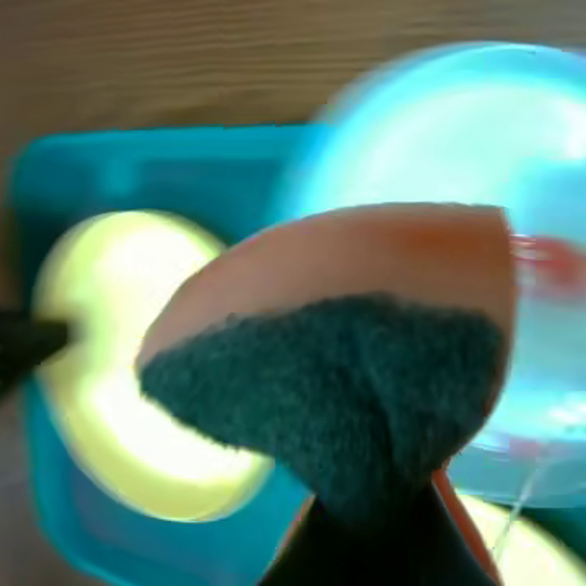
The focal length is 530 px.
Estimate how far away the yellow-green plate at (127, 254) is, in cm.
33.0
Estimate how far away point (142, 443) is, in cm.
34.8
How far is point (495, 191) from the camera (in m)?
0.22
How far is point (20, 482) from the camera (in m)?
0.42
